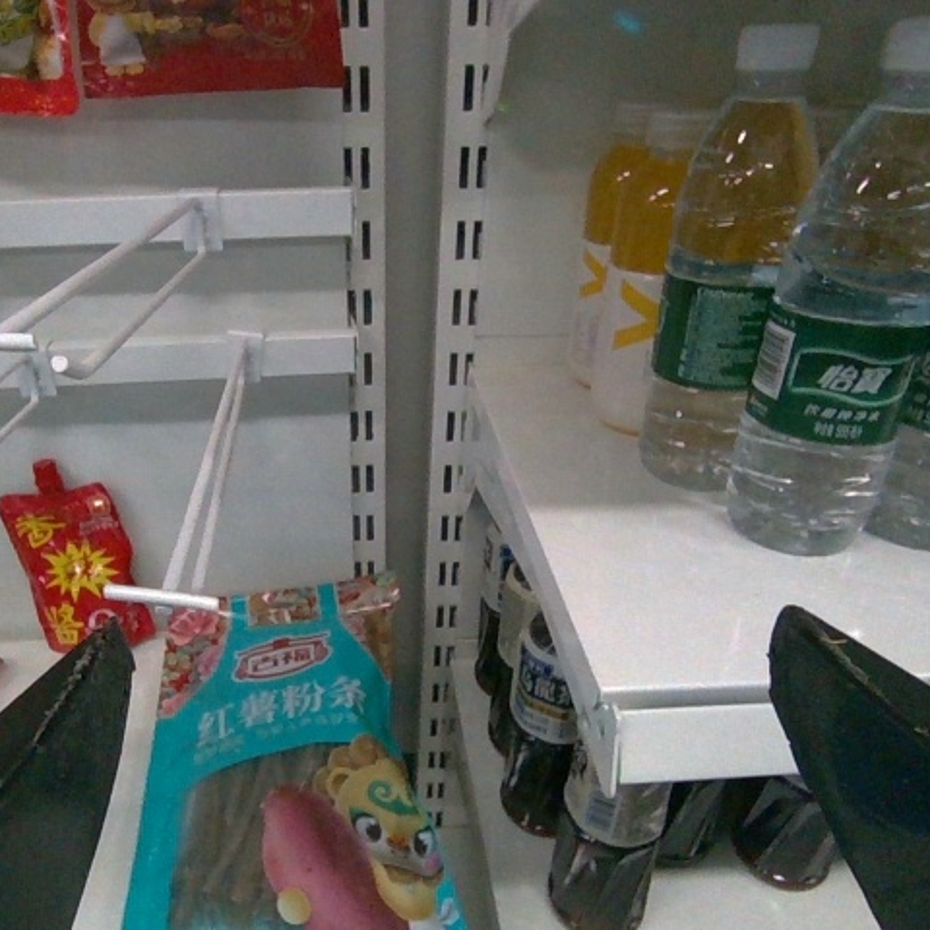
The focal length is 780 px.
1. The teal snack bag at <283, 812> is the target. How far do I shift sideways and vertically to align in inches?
left 2.5 inches and down 13.5 inches
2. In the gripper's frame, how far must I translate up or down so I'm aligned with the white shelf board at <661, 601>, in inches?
down 6.0 inches
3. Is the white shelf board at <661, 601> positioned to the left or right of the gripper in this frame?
right
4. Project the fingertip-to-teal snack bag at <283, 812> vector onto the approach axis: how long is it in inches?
approx. 9.1 inches
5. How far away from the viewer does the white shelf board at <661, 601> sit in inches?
approx. 13.8 inches
